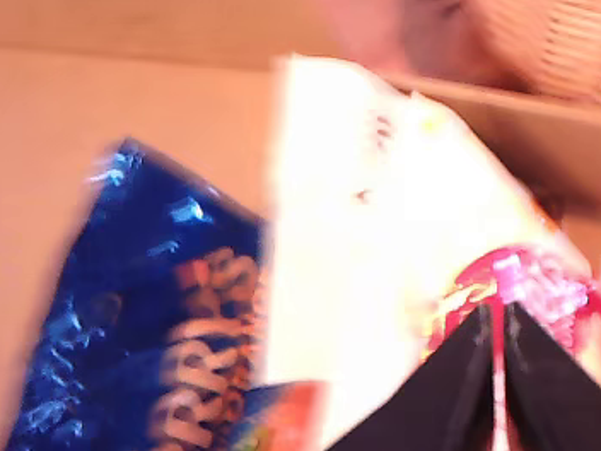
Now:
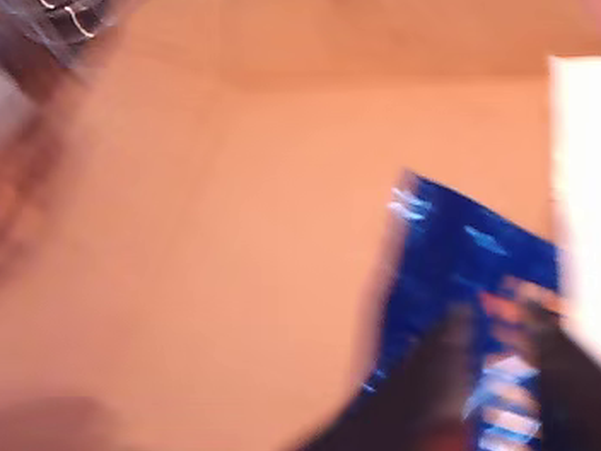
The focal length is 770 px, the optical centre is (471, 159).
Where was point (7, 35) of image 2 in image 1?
out of view
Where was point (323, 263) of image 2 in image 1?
[41, 238]
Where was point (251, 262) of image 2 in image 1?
out of view
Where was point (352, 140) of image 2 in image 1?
[87, 119]
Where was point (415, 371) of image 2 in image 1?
on the gripper
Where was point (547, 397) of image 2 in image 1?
on the gripper
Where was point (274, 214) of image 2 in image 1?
out of view
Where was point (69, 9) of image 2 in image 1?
out of view
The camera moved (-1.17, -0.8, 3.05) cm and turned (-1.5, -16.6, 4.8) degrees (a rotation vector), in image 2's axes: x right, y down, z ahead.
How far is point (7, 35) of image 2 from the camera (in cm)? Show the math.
In image 1: out of view, so can't triangulate
Depth ≈ 42.8 cm
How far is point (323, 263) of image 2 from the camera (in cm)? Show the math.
In image 1: (41, 238)
Lens distortion: small
Corrected for the turn = (41, 238) rotated by (1.5, 16.6, -4.8) degrees = (306, 234)
Shift in y = 234 - 263 = -29 px
Pixels from centre = 234 - 159 = 75 px
Depth = (focal length · move down - pixels from centre · move ahead) / shift = (770 · (-0.8) - 75 · 3.05) / (-29) = (-616 - 228.75) / (-29) = -844.75 / (-29) = 29.1 cm
